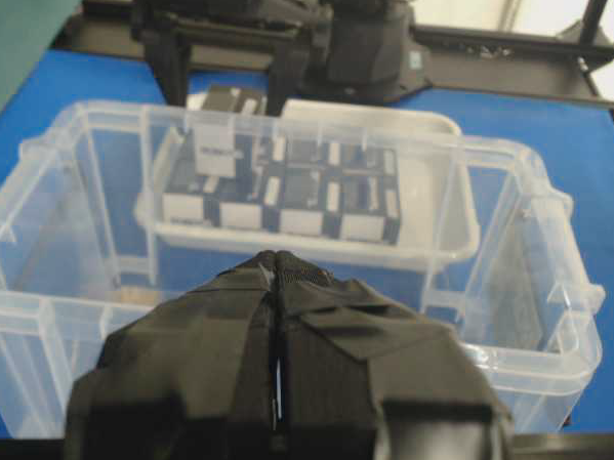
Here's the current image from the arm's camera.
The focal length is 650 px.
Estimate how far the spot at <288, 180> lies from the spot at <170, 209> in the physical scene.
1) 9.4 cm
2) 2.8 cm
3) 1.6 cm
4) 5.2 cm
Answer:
1) 9.4 cm
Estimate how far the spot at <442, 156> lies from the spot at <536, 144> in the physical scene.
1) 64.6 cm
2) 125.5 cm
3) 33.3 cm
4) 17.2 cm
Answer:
3) 33.3 cm
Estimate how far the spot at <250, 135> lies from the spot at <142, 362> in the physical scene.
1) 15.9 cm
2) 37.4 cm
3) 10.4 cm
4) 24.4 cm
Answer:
2) 37.4 cm
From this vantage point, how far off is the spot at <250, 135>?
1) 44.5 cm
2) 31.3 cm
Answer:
1) 44.5 cm
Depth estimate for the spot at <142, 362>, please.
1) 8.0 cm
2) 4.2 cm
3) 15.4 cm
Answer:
1) 8.0 cm
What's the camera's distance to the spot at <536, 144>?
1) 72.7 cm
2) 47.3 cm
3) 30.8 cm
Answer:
1) 72.7 cm
